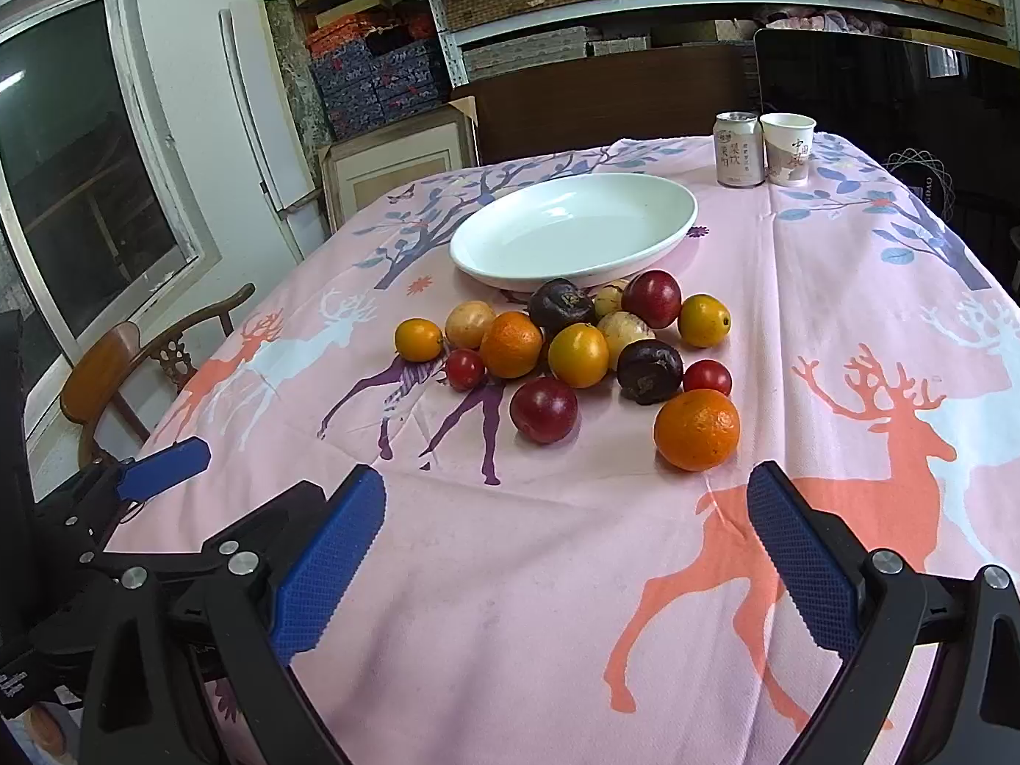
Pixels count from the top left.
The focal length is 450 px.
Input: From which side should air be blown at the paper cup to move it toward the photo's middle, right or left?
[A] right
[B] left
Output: A
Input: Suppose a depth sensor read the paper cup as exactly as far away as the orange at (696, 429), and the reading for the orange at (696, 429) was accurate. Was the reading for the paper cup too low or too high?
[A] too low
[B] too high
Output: A
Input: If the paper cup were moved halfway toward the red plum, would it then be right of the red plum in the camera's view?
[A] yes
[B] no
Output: A
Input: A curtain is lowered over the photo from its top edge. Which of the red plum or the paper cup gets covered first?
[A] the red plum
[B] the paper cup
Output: B
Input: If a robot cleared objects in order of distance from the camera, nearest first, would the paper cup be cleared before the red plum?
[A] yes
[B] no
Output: B
